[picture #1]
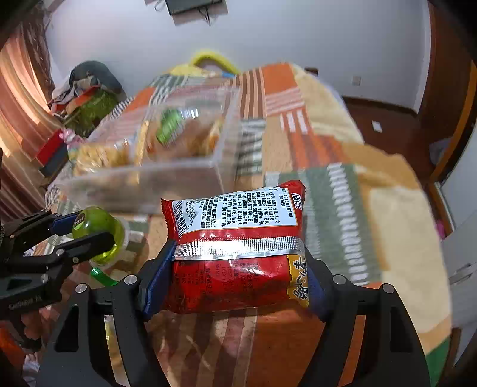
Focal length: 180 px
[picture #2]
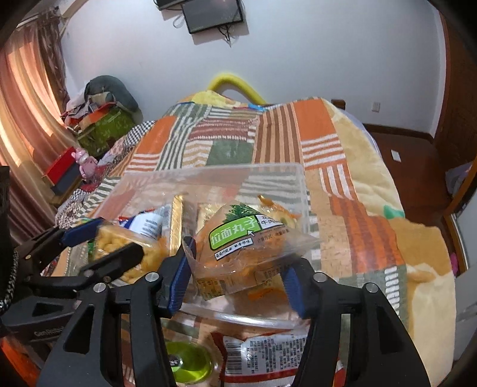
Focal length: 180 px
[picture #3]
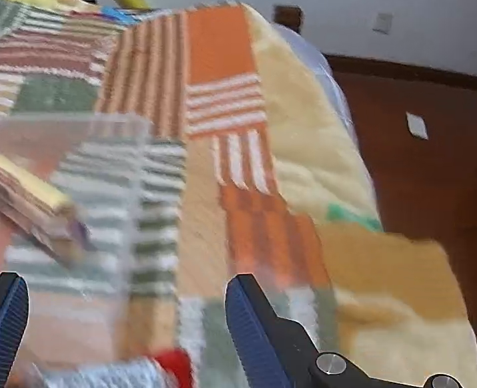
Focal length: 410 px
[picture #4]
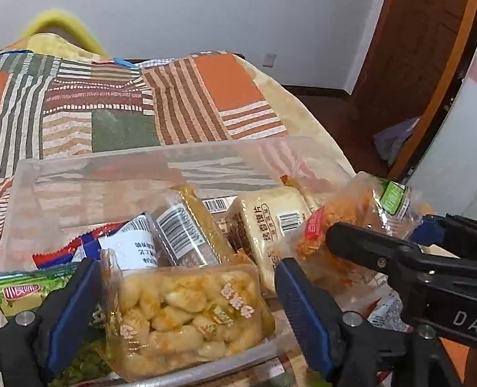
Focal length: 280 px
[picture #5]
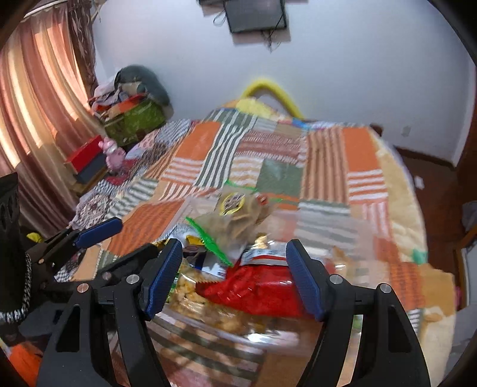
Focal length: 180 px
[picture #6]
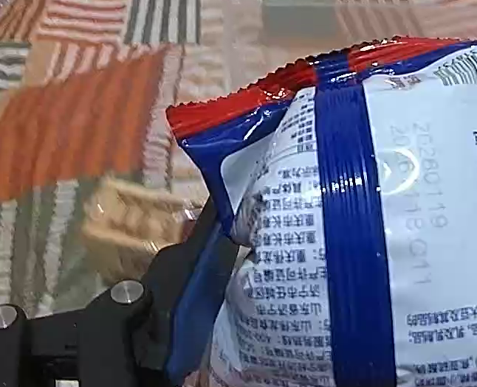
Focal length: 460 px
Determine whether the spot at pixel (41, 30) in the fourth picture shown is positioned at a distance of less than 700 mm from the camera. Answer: No
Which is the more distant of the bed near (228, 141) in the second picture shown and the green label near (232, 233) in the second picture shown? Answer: The bed
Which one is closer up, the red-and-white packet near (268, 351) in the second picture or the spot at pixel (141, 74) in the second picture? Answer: The red-and-white packet near (268, 351) in the second picture
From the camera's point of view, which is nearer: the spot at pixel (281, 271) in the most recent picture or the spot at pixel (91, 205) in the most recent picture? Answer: The spot at pixel (281, 271) in the most recent picture
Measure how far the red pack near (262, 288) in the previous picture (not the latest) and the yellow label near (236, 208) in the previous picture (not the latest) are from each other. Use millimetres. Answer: 90 mm
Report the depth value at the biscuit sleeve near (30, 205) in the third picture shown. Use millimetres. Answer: 240 mm
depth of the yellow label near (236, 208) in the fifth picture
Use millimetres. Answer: 190 mm
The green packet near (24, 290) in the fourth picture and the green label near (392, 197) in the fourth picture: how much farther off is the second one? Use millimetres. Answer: 54 mm
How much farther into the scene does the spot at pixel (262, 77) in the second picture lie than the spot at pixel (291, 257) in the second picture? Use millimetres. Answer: 1082 mm
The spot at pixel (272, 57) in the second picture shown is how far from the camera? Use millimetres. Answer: 1027 mm
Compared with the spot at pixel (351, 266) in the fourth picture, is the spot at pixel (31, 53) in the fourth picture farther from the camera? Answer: Yes
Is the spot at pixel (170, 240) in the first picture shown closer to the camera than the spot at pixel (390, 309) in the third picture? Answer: Yes
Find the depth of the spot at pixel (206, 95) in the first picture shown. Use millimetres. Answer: 226 mm
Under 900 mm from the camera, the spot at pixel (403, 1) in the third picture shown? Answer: No
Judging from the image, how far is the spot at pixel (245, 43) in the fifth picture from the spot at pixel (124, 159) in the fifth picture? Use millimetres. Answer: 1149 mm
